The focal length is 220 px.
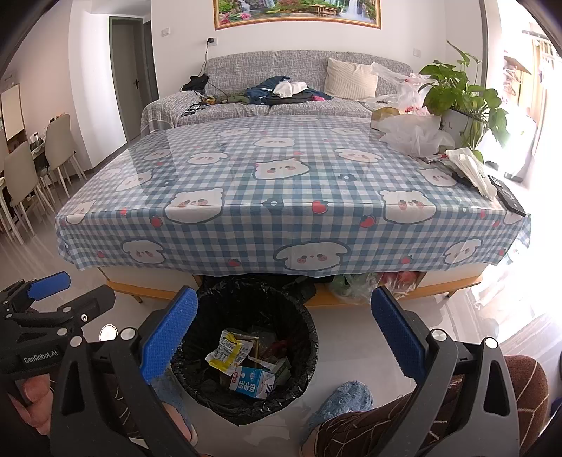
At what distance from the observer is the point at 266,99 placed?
48.91 inches

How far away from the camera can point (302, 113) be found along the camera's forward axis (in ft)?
3.805

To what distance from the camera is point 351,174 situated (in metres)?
0.371

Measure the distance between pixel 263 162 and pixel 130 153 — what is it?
0.545m

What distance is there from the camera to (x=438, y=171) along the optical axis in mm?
401

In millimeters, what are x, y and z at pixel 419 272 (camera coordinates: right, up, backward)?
(359, -118, -498)

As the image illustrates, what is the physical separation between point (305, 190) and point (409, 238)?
19.9cm

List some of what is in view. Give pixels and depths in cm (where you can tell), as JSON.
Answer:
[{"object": "potted plant", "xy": [460, 95]}, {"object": "dark remote", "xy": [509, 199]}, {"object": "cream cushion", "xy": [351, 79], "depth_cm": 136.6}, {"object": "grey sofa", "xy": [306, 67], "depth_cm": 144.5}]

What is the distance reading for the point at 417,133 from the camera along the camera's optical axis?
42.6cm

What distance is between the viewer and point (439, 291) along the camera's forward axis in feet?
1.646

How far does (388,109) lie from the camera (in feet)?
1.862

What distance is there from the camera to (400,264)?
38.4 cm

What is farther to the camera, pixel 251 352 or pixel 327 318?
pixel 327 318

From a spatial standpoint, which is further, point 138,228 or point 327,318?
point 327,318

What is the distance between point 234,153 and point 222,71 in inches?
63.90

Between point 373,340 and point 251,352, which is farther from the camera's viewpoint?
point 373,340

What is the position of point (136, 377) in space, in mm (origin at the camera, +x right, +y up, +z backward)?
(-49, -48, -45)

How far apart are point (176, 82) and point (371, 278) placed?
236.6cm
